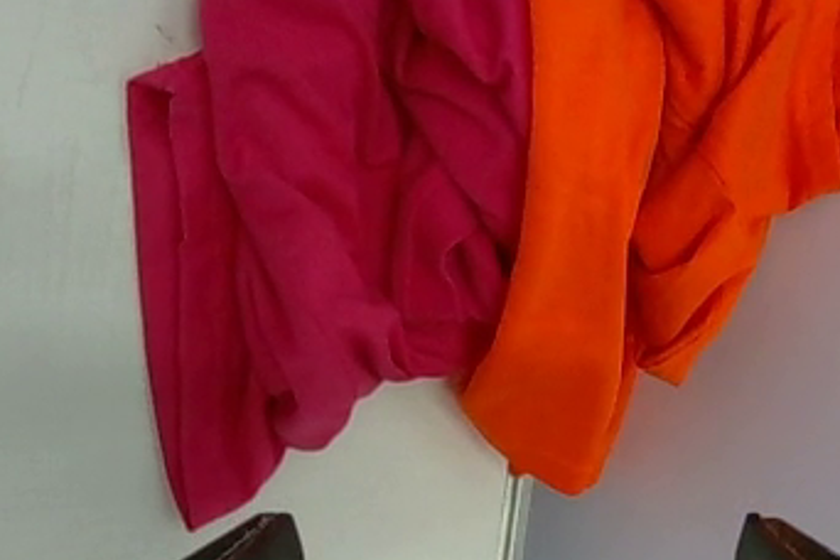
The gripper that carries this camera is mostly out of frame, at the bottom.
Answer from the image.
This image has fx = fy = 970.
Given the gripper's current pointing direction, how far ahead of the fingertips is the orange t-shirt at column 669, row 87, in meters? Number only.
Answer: 0.243
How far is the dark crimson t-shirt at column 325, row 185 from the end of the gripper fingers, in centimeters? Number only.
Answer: 20.1
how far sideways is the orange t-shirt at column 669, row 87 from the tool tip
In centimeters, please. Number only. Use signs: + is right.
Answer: 5.7
